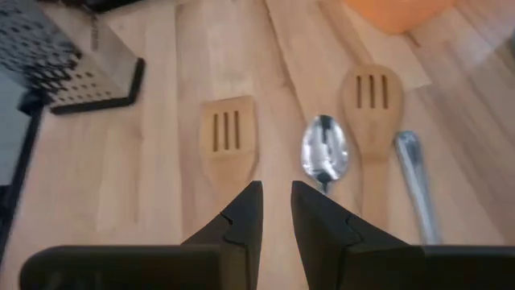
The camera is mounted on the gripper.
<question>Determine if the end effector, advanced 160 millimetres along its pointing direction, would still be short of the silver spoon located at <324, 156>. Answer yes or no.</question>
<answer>no</answer>
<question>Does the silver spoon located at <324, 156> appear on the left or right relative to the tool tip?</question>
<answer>right</answer>
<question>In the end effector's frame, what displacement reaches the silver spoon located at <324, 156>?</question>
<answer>right 50 millimetres / down 34 millimetres / forward 117 millimetres</answer>
